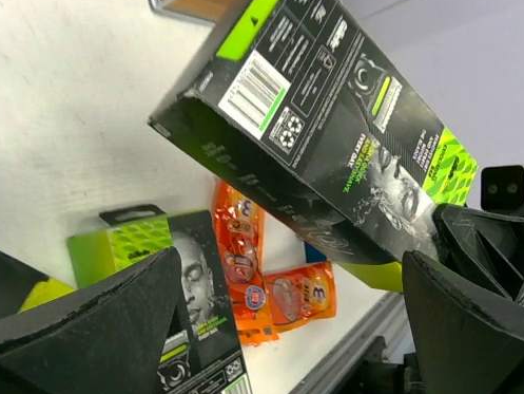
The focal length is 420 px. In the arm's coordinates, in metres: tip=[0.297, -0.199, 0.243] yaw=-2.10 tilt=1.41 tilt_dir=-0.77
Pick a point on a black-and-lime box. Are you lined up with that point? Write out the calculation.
Black-and-lime box: pixel (289, 104)
Spot straight below the gripper: (14, 306)
Offset right in the image: about 0.003 m
Offset up in the image: about 0.071 m
Image right, in the arm's axes = (cos(yaw), sin(yaw)) = (cos(-2.10), sin(-2.10)) = (-0.505, -0.863)
Image up, in the arm's axes = (-sin(yaw), cos(yaw)) = (0.863, -0.505)
Move = offset right * image right + offset up * image up = 0.003 * (-0.505, -0.863) + 0.071 * (0.863, -0.505) = (0.060, -0.038) m
New position = tip + move = (0.297, -0.199) + (0.060, -0.038) = (0.357, -0.237) m
Length of the move = sqrt(0.060^2 + (-0.038)^2) = 0.071 m
Lined up (within 0.02 m)? 0.071 >= 0.02, so no
